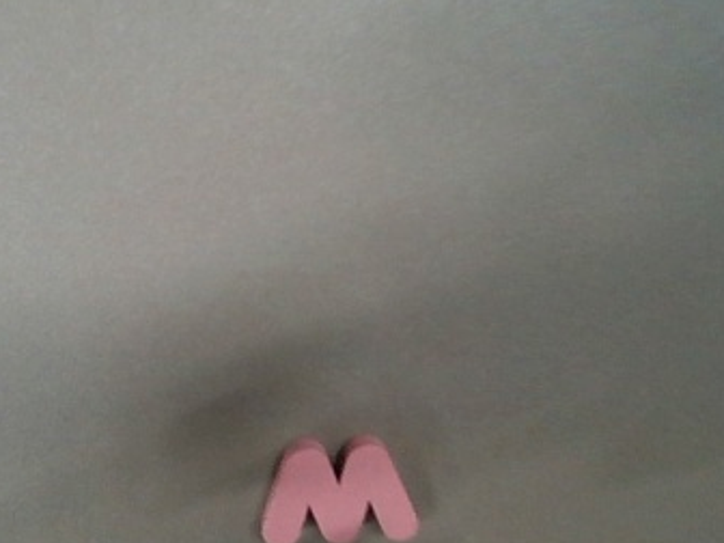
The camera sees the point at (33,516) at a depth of 19 cm.
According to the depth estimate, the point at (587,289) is 20 cm from the camera.
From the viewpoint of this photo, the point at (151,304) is 18 cm away.
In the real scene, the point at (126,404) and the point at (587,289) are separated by 11 cm, point to point.
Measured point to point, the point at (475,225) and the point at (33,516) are 12 cm apart.
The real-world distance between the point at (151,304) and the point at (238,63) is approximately 6 cm.
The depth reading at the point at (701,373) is 20 cm.
